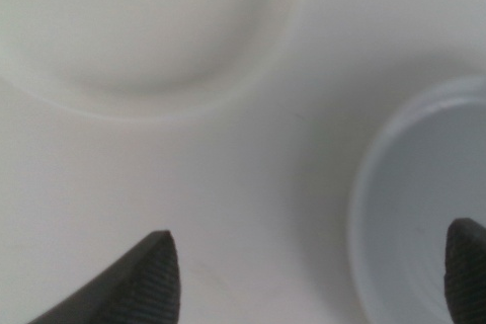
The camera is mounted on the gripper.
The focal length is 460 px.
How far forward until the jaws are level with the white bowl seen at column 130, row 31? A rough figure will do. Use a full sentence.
The fingertips would draw even with the white bowl seen at column 130, row 31 after a forward move of 15 centimeters.
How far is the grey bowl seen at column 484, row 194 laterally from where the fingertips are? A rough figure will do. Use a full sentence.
The arm's lateral step to align the jaws with the grey bowl seen at column 484, row 194 is 11 centimeters right.
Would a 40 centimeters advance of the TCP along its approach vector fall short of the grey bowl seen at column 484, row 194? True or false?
false
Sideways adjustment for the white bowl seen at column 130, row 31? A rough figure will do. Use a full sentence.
Laterally, the white bowl seen at column 130, row 31 lies away from the gripper tips by 9 centimeters left.
